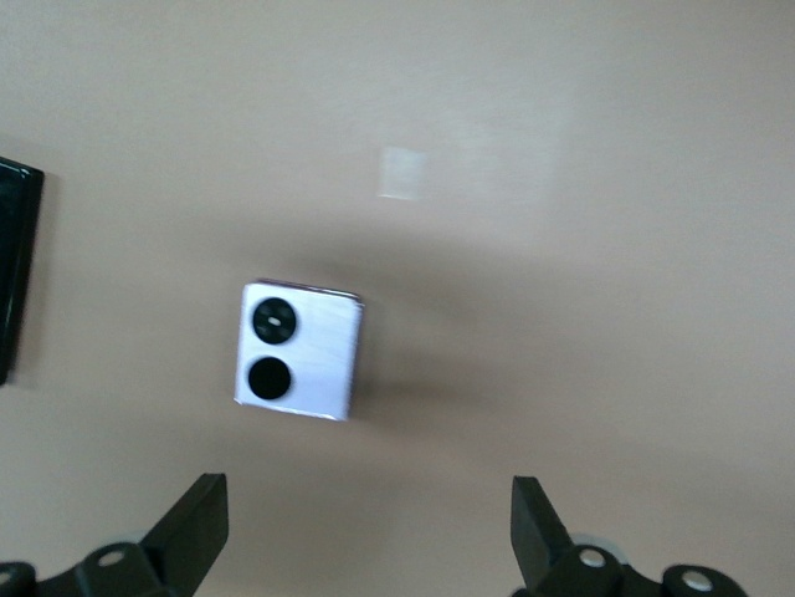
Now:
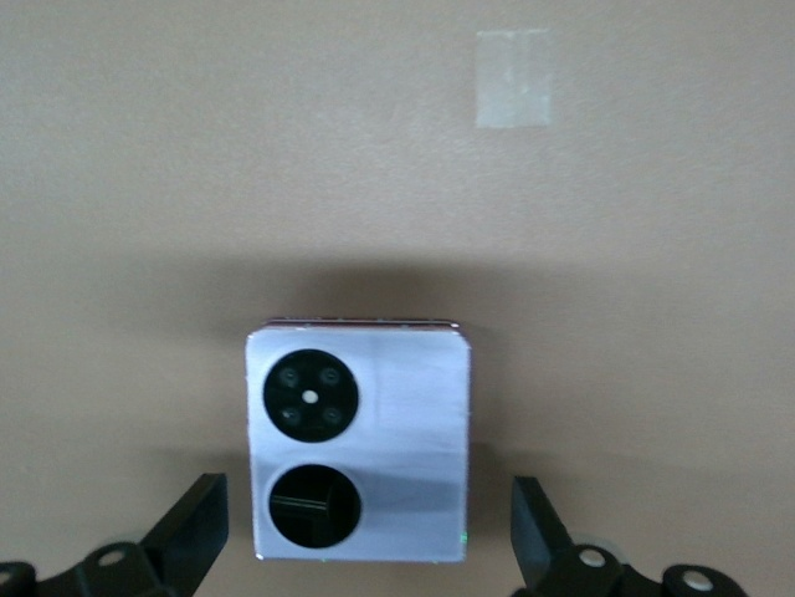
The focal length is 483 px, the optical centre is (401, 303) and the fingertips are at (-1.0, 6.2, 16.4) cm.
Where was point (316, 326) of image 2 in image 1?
[282, 286]
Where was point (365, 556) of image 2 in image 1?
[292, 407]
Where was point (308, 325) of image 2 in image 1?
[279, 285]
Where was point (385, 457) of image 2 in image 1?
[308, 357]
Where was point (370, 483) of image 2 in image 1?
[299, 370]
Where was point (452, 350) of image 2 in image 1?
[347, 308]
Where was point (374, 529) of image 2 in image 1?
[298, 393]
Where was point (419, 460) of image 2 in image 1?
[325, 362]
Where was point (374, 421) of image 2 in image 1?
[304, 339]
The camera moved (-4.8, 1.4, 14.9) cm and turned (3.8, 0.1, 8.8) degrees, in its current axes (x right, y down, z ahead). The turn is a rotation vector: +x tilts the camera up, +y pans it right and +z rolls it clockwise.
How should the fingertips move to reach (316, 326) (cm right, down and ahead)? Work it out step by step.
In image 1: (282, 286)
Lens distortion: small
Without the rotation = (282, 286) rotated by (-3.8, -0.1, -8.8) degrees = (282, 336)
Shift in x = 282 − 316 = -34 px
Pixels from centre = 282 − 401 = -119 px
Depth = (focal length × move right − pixels from centre × move ahead) ÷ shift = (483 × (-4.8) − (-119) × 14.9) ÷ (-34) = (-2318.4 − (-1773.1)) ÷ (-34) = -545.3 ÷ (-34) = 16.0 cm
Right of the camera = (x − centre x) × depth ÷ focal length = (316 − 401) × 16.0 ÷ 483 = -2.8 cm
Down from the camera = (y − centre y) × depth ÷ focal length = (326 − 303) × 16.0 ÷ 483 = 0.8 cm
From the fingertips = (right, down, depth) − fingertips = (-2.8, 0.8, 16.0) − (-1.0, 6.2, 16.4) = (-1.8, -5.4, -0.4) cm
If I closed now, would that point be between the fingertips? no
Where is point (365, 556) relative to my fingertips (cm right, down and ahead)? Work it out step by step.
In image 1: (292, 407)
Lens distortion: small
Without the rotation = (292, 407) rotated by (-3.8, -0.1, -8.8) degrees = (309, 457)
Shift in y = 457 − 556 = -99 px
Pixels from centre = 457 − 303 = 154 px
Depth = (focal length × move down − pixels from centre × move ahead) ÷ shift = (483 × 1.4 − 154 × 14.9) ÷ (-99) = (676.2 − 2294.6) ÷ (-99) = -1618.4 ÷ (-99) = 16.3 cm
Right of the camera = (x − centre x) × depth ÷ focal length = (365 − 401) × 16.3 ÷ 483 = -1.2 cm
Down from the camera = (y − centre y) × depth ÷ focal length = (556 − 303) × 16.3 ÷ 483 = 8.5 cm
From the fingertips = (right, down, depth) − fingertips = (-1.2, 8.5, 16.3) − (-1.0, 6.2, 16.4) = (-0.2, 2.3, -0.1) cm
If I closed now, would that point be between the fingertips? no
